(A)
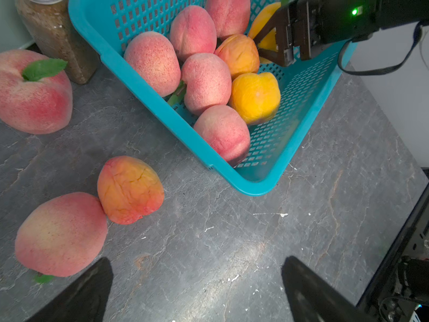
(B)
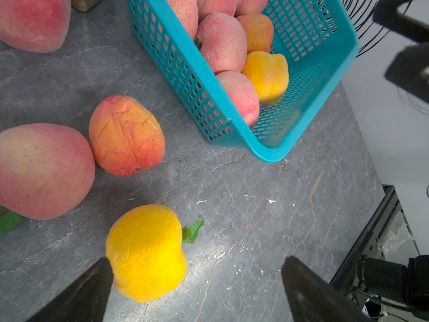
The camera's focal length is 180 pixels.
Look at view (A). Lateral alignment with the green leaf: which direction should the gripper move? Left.
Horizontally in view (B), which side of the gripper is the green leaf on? Left.
